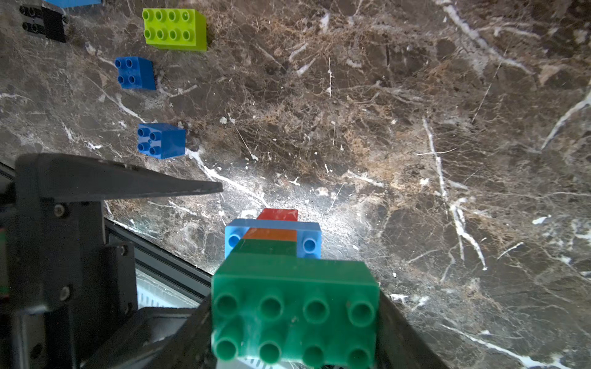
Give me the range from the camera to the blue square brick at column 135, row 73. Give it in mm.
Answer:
That's 244 mm.
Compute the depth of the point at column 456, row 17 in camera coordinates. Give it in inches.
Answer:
About 7.2 in from the camera.
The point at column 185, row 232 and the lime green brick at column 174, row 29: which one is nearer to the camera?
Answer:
the lime green brick at column 174, row 29
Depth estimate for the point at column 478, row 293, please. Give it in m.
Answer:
0.240 m or so.
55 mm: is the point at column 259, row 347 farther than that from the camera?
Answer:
Yes
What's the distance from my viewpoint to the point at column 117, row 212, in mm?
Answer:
Looks like 336 mm.
